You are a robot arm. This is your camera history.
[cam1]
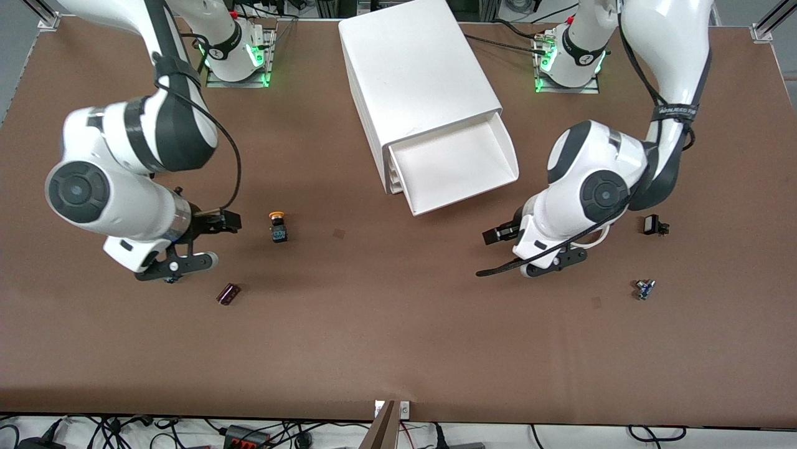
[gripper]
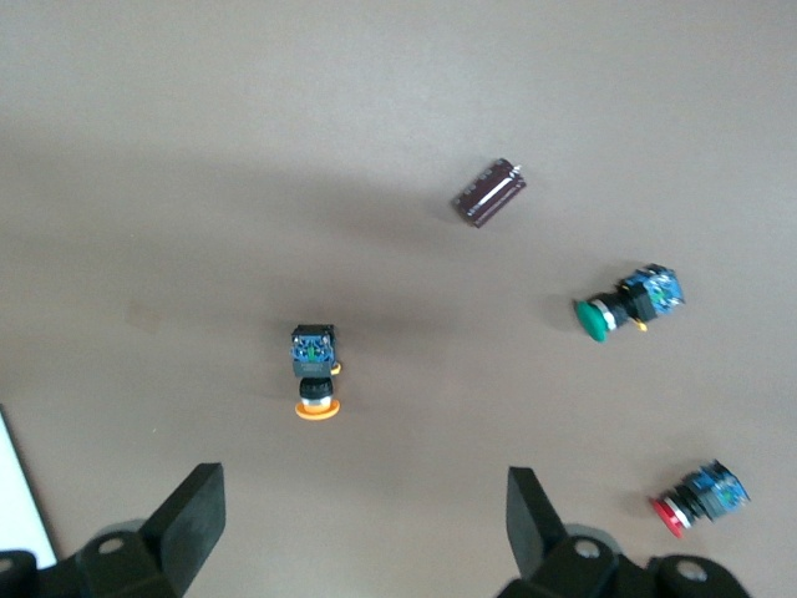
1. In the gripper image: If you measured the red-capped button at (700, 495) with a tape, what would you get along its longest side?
Approx. 77 millimeters
